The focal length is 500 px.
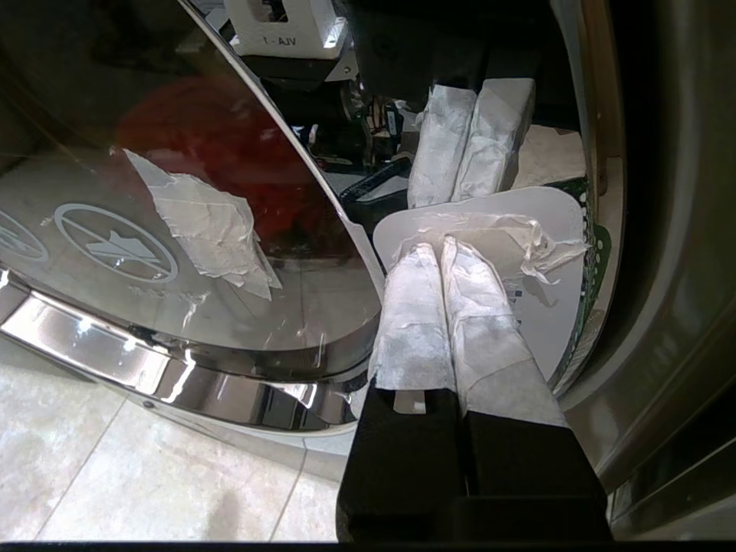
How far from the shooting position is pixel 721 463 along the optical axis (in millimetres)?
264

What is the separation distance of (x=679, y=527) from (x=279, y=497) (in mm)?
507

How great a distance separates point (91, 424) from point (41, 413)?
10.8 cm

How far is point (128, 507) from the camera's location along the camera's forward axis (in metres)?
0.731

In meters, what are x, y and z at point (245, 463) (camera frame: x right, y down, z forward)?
(-0.177, 0.272, 0.727)

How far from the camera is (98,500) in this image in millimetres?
748

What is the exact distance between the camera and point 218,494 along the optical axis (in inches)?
28.00

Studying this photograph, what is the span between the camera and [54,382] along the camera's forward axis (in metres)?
0.886

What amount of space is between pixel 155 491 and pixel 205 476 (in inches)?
3.06

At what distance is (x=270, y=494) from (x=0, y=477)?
0.458 m

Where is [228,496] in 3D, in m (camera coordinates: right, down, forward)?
(-0.196, 0.311, 0.706)

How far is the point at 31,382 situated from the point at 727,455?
3.349 ft

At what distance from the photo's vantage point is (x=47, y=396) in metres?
0.872

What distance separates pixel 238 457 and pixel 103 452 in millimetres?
230

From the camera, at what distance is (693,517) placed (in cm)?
31.3

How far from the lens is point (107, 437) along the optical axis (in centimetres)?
80.2

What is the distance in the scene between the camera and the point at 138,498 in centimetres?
73.5

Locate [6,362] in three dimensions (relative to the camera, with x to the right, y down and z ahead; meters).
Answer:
(-0.658, 0.157, 0.934)
